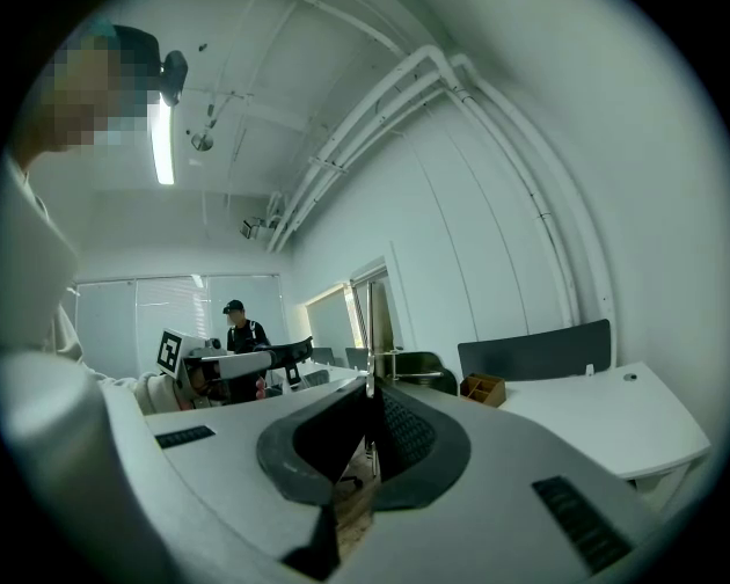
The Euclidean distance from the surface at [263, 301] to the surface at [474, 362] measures 295.5 cm.
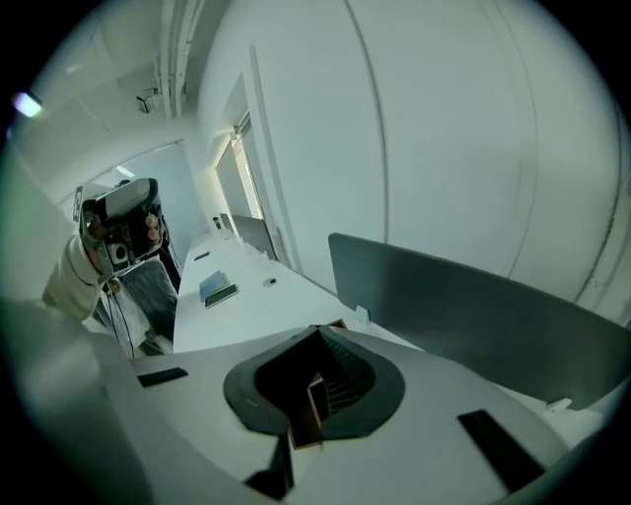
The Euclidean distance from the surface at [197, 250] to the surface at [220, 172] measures 120.9 cm.
